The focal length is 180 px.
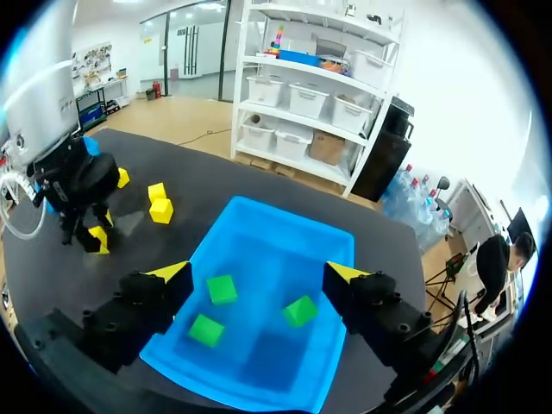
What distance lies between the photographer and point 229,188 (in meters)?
0.36

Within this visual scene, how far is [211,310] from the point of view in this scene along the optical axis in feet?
0.63

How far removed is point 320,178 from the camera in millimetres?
1617

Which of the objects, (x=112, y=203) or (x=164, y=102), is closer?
(x=112, y=203)

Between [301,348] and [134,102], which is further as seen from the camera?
[134,102]

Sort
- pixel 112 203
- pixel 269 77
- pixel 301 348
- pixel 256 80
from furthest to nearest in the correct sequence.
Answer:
pixel 269 77 > pixel 256 80 > pixel 112 203 > pixel 301 348

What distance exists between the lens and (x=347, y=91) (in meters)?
1.29

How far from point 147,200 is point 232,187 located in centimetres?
17.4

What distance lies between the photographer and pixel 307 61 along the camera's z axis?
3.195 feet

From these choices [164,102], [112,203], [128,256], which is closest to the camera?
[128,256]

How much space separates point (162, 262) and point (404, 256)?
45.2 centimetres

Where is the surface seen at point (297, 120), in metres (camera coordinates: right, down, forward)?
(0.235, -0.589, 1.225)

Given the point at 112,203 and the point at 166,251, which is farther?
the point at 112,203

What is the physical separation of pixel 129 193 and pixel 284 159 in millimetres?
1318

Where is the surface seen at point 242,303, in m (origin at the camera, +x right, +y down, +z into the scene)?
(-0.028, 0.130, 0.206)

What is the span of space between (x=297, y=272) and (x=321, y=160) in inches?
56.55

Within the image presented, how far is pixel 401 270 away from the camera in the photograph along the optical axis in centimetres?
26.6

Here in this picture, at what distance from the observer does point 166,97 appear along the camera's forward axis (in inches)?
118.07

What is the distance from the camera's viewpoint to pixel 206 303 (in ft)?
0.65

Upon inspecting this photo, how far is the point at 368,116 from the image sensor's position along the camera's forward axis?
1068 millimetres

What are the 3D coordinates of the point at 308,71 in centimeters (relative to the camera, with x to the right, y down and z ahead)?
(29.4, -88.0, 98.0)

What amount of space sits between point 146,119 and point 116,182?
9.480 feet

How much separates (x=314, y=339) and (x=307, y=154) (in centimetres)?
154.3
